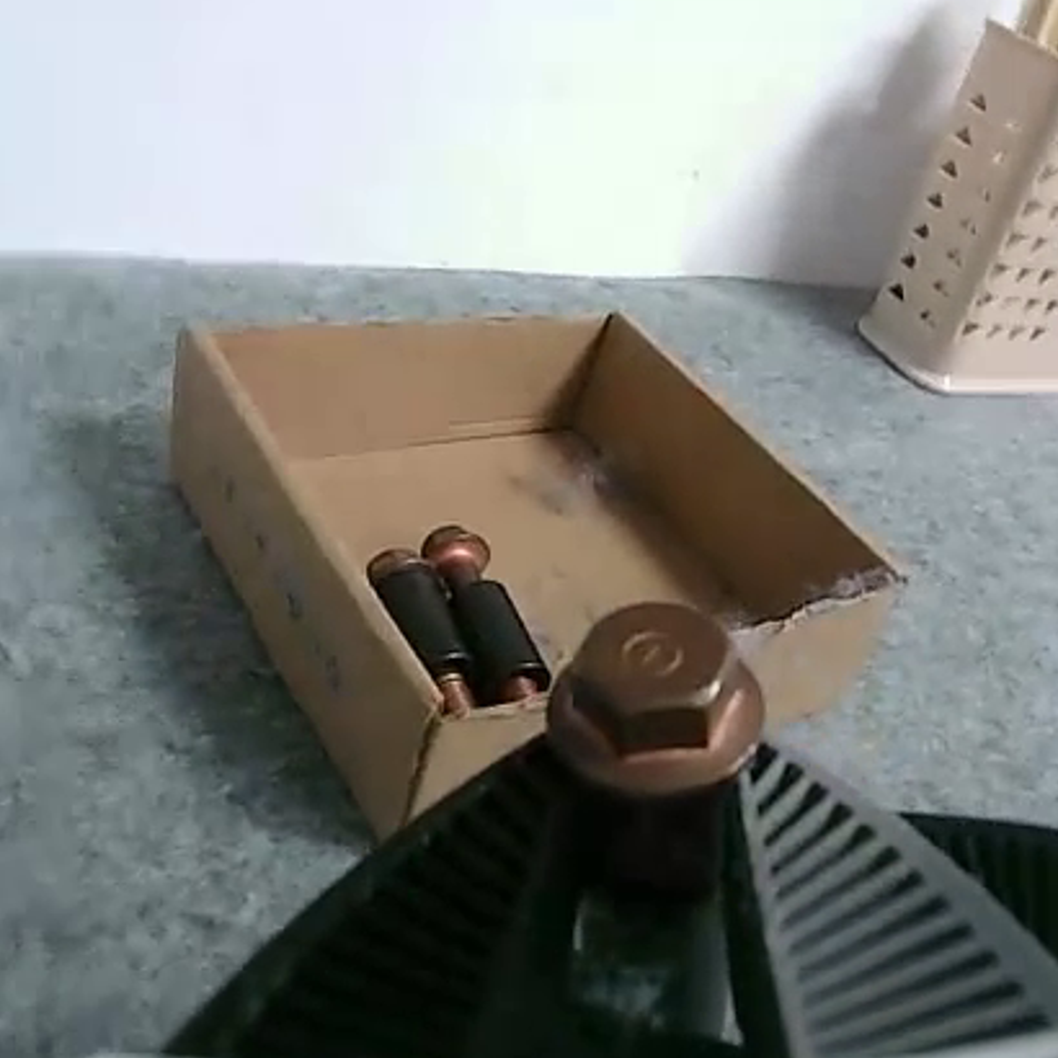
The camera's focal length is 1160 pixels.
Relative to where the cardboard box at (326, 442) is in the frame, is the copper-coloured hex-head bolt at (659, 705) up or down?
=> down
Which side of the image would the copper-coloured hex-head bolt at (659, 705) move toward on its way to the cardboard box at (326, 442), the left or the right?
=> left
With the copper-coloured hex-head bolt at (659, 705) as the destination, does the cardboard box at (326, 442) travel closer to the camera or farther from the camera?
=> closer
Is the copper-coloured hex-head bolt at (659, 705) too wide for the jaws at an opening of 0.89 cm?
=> yes
